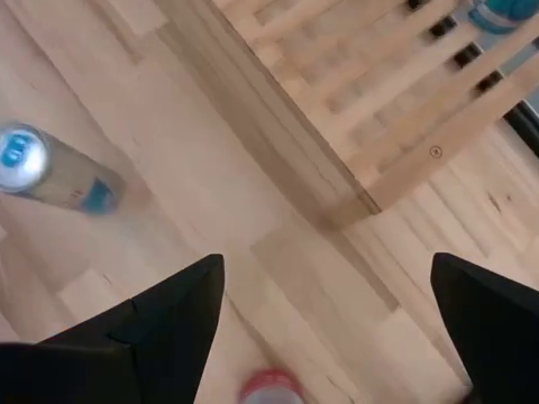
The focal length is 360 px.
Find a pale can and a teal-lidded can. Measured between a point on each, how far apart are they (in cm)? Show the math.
Pale can: pixel (29, 166), depth ≈ 25.2 cm
Teal-lidded can: pixel (496, 16), depth ≈ 24.6 cm
Offset across the image ≈ 34.1 cm
Depth offset = 25.2 − 24.6 = 0.6 cm
Straight-line distance = √(offset across the image² + depth offset²) = √(34.1² + 0.6²) = 34.1 cm
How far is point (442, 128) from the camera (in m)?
0.247
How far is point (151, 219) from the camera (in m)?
0.381
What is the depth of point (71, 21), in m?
0.408
